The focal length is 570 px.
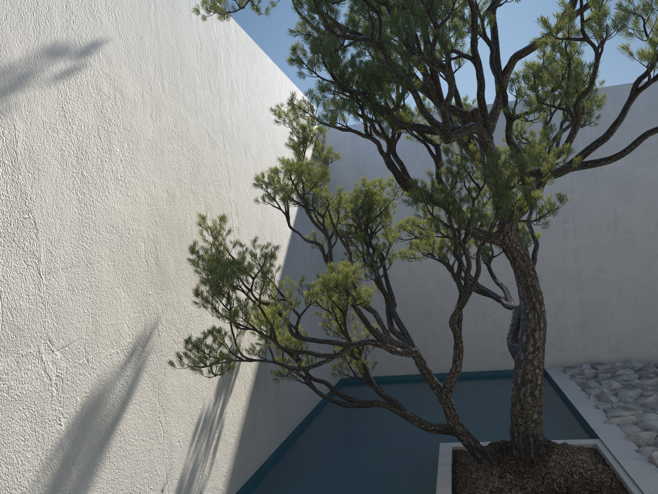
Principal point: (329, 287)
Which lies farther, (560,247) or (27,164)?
(560,247)

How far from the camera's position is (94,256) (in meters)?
2.17

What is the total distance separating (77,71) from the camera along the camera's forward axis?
217cm

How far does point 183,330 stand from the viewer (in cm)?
282

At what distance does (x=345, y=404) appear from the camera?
339cm

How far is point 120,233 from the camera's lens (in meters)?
2.36

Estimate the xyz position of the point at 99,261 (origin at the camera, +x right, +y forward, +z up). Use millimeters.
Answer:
(-890, 2202, 104)

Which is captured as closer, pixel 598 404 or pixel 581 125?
pixel 581 125

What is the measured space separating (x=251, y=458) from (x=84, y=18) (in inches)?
100

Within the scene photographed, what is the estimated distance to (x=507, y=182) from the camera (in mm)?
2318

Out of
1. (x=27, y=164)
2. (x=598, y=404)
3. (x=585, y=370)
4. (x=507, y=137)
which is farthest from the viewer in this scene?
(x=585, y=370)

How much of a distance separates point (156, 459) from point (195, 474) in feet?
1.29

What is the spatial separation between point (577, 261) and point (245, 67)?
3.76 meters

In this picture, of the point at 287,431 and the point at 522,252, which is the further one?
the point at 287,431

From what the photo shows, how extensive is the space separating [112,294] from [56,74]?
832mm

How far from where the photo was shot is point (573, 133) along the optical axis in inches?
87.6

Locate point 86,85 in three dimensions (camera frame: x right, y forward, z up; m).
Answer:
(-0.95, 2.22, 0.79)

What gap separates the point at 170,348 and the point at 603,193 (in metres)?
4.74

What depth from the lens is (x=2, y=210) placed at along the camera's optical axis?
5.73ft

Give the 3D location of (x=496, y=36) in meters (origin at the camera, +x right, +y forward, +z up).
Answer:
(0.79, 2.70, 1.19)

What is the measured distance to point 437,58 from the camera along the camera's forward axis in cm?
206

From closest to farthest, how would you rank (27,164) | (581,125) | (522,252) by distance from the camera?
1. (27,164)
2. (522,252)
3. (581,125)

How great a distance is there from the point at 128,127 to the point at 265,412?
6.94 feet
